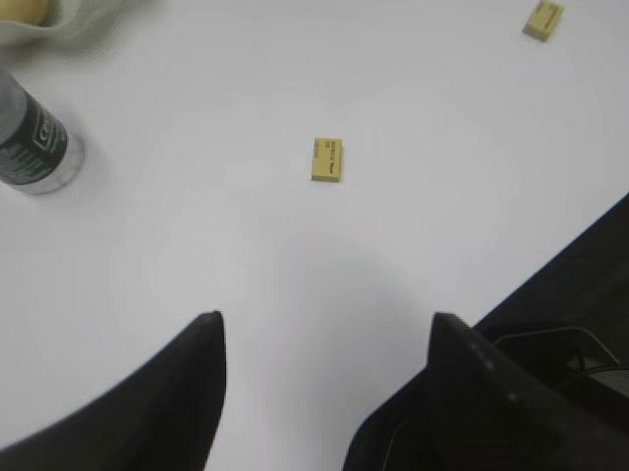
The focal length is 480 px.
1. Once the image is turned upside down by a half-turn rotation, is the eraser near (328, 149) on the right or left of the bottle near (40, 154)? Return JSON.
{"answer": "left"}
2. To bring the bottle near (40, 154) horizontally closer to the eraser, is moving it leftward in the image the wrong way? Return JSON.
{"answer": "yes"}
